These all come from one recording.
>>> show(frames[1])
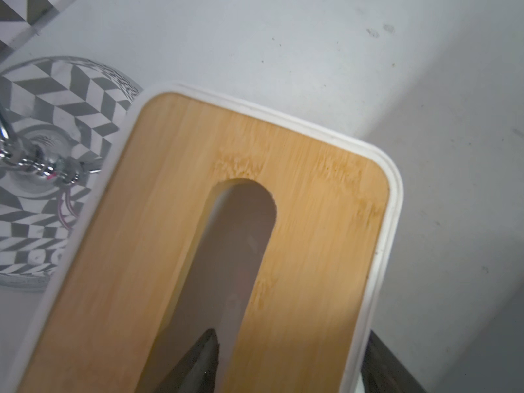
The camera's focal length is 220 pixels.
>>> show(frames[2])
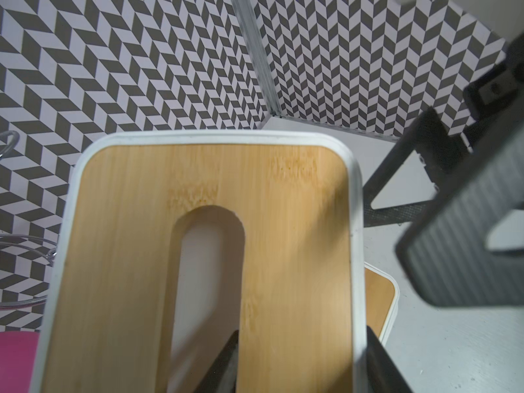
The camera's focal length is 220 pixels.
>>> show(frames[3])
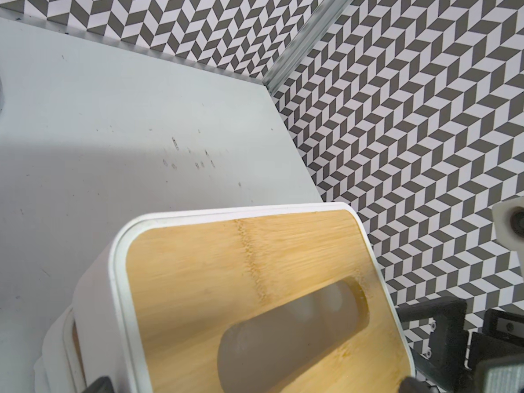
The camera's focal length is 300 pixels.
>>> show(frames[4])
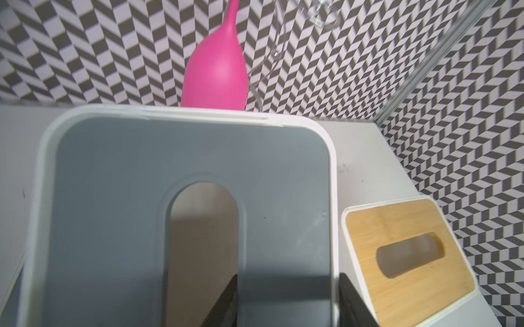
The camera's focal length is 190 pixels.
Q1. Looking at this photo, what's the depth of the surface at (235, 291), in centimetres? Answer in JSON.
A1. {"result_cm": 7.7}

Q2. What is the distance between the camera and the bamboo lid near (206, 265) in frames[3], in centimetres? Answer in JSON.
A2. {"result_cm": 12.3}

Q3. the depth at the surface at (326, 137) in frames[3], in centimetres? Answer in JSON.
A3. {"result_cm": 69.6}

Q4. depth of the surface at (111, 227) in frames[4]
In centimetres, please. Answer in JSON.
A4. {"result_cm": 8.2}

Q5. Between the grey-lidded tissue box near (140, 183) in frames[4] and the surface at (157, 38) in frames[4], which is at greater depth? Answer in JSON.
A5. {"result": "surface at (157, 38) in frames[4]"}

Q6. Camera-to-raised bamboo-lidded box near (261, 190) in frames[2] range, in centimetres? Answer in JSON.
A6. {"result_cm": 9.6}

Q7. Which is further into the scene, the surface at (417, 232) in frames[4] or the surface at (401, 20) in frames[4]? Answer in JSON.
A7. {"result": "surface at (401, 20) in frames[4]"}

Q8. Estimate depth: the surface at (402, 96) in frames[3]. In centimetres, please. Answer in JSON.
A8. {"result_cm": 59.4}

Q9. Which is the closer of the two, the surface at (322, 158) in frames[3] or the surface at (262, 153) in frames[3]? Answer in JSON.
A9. {"result": "surface at (262, 153) in frames[3]"}

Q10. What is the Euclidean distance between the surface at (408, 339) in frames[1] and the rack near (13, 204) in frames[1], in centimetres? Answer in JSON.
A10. {"result_cm": 27.1}

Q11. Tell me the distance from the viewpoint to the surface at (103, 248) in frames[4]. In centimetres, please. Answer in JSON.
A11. {"result_cm": 8.1}

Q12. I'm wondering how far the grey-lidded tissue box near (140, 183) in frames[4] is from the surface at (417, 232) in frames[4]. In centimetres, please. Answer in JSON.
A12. {"result_cm": 29.1}

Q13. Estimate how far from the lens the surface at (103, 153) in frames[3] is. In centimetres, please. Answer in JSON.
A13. {"result_cm": 35.7}

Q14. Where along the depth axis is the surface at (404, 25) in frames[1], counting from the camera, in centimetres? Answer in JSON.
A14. {"result_cm": 17.9}

